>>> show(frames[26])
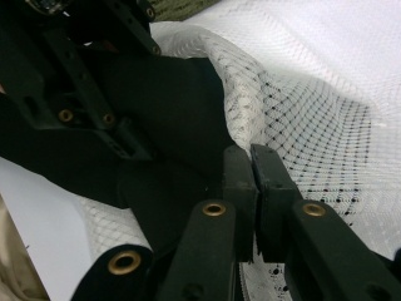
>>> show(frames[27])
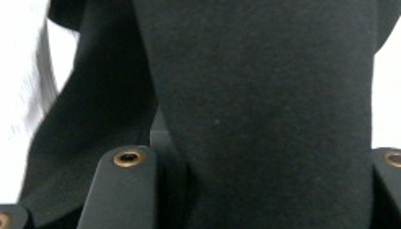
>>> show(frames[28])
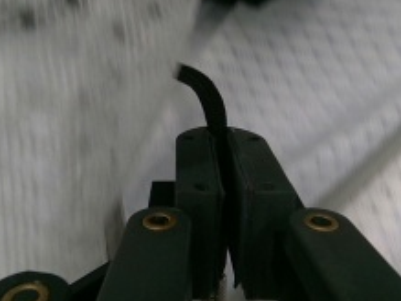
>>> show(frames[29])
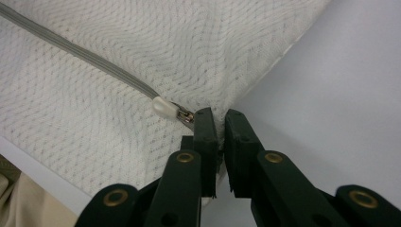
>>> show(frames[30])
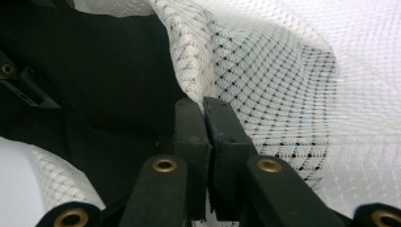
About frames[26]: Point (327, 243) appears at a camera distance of 5.7 cm.
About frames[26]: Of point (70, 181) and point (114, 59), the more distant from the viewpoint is point (70, 181).
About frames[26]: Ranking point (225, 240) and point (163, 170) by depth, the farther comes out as point (163, 170).
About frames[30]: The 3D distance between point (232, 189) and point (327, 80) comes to 20.1 cm.
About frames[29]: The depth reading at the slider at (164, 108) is 12.2 cm.
